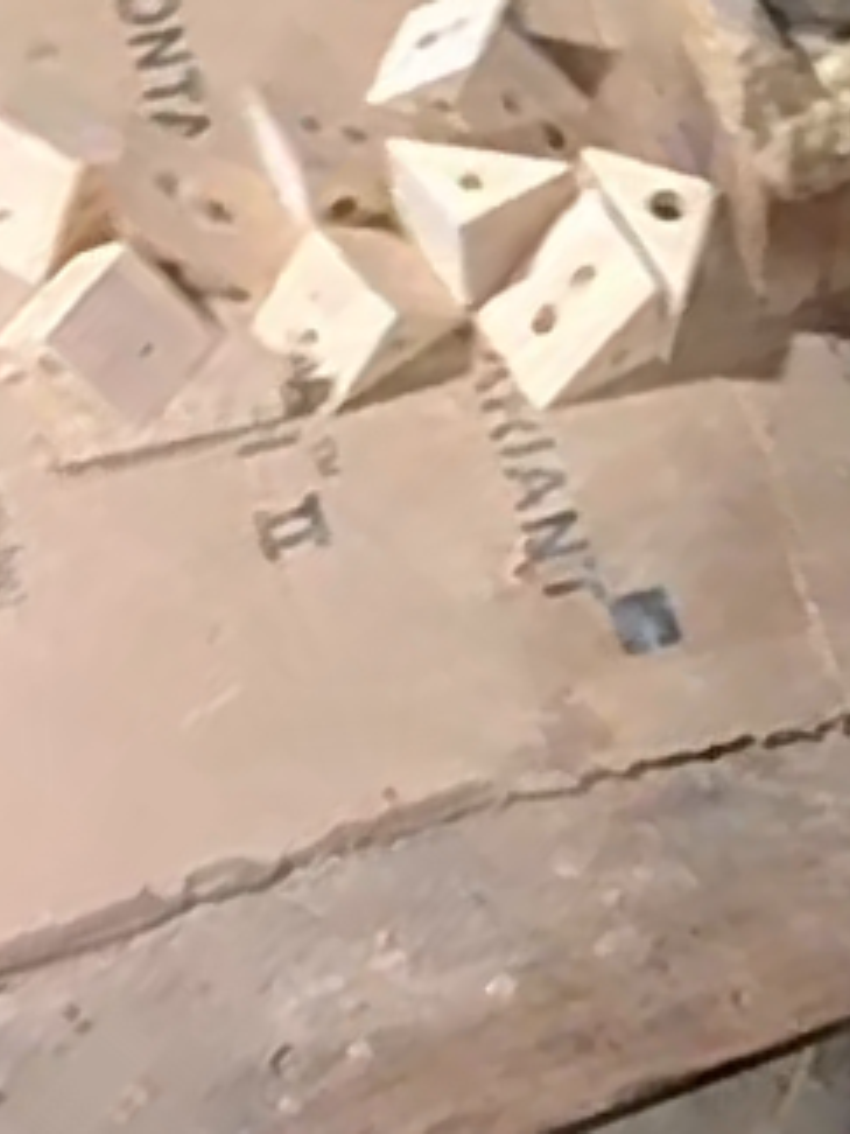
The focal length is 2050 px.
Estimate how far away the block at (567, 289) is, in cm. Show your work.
Endpoints: (559, 217), (655, 361)
Physical size ≈ 6.3 cm
Size in pixels = √((655 − 559)² + (361 − 217)²) = 173 px
Distance from the camera = focal length × physical size ÷ size in pixels = 2050 × 6.3 ÷ 173 = 74.7 cm
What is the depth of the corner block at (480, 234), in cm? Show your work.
Endpoints: (389, 187), (575, 187)
Physical size ≈ 7.0 cm
Size in pixels = 575 − 389 = 186 px
Distance from the camera = focal length × physical size ÷ size in pixels = 2050 × 7.0 ÷ 186 = 77.2 cm
